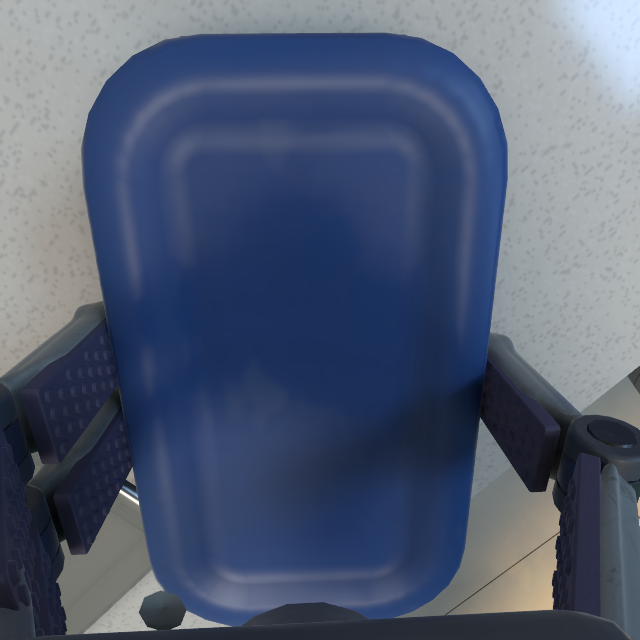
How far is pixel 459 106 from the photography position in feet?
0.323

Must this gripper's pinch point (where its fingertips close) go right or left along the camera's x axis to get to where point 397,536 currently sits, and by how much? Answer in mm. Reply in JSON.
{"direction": "right", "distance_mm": 29}

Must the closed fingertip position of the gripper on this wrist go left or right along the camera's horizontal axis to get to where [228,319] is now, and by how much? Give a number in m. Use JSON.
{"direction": "left", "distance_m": 0.019}

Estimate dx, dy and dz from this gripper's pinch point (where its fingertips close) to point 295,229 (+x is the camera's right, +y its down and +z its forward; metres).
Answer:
(-0.001, -0.039, -0.022)

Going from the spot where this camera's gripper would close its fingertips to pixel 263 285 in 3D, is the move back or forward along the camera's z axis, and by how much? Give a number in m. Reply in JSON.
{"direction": "back", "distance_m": 0.018}

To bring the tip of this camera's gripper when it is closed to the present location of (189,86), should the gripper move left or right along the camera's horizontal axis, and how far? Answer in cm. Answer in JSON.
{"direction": "left", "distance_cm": 2.3}

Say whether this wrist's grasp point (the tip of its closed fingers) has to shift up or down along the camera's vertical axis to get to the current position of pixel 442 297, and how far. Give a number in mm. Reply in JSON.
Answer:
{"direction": "up", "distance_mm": 23}

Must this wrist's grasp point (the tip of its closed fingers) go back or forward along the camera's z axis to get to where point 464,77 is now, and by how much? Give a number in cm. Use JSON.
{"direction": "back", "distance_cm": 3.5}

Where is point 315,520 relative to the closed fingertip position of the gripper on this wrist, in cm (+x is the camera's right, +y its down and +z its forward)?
(0.3, 4.4, 0.7)

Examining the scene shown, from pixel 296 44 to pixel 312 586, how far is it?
0.499 feet

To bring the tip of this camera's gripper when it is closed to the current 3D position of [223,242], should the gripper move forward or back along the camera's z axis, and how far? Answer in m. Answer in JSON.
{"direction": "back", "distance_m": 0.021}

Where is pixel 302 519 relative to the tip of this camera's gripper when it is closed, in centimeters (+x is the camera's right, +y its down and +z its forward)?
(-0.1, 4.4, 0.7)

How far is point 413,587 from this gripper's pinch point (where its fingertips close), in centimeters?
7.7

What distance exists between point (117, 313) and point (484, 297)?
3.56 inches

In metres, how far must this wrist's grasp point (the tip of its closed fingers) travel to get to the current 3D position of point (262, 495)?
0.037

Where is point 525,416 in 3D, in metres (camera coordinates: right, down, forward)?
(0.046, 0.022, 0.103)

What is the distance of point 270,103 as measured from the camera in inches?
3.86

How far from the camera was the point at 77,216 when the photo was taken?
6.85 inches

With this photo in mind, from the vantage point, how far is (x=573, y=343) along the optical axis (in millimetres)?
201

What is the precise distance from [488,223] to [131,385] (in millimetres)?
97
